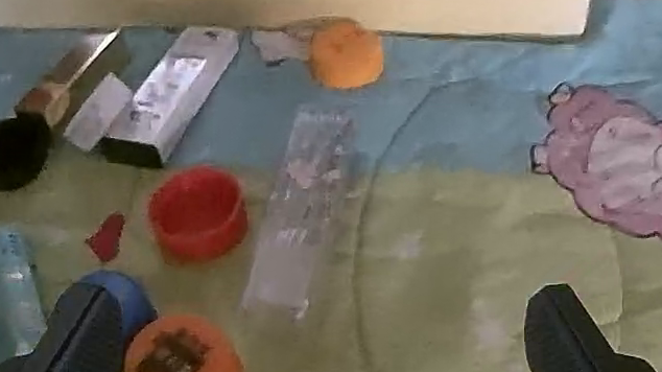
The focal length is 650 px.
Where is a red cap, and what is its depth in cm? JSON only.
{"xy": [197, 213], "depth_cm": 19.8}
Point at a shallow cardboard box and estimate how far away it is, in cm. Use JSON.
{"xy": [279, 7], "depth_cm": 28.2}
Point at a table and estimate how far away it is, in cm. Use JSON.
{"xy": [655, 242], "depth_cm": 18.4}
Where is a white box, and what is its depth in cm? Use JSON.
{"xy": [174, 101], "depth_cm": 24.0}
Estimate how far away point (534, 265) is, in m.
0.183
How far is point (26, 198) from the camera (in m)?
0.218
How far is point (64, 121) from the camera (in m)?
0.244
